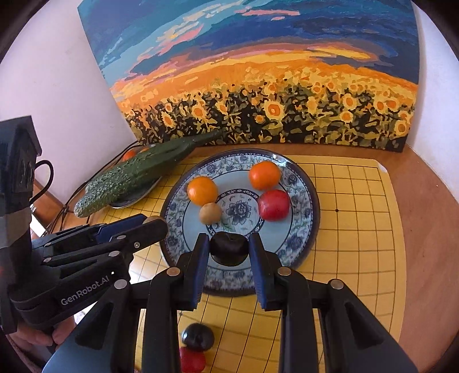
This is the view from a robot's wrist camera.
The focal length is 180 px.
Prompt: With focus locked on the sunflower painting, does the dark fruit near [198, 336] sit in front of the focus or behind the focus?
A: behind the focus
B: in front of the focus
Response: B

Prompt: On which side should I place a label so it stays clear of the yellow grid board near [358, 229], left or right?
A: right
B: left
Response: B

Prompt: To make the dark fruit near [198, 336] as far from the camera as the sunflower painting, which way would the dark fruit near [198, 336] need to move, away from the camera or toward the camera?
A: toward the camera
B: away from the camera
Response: B

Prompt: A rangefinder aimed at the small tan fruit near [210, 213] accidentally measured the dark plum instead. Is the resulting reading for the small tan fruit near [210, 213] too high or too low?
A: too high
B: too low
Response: B

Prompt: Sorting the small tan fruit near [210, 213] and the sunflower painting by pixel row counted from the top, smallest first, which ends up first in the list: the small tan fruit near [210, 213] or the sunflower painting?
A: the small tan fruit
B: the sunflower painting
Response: B

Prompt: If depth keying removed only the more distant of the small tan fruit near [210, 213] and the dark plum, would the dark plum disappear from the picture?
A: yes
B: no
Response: B

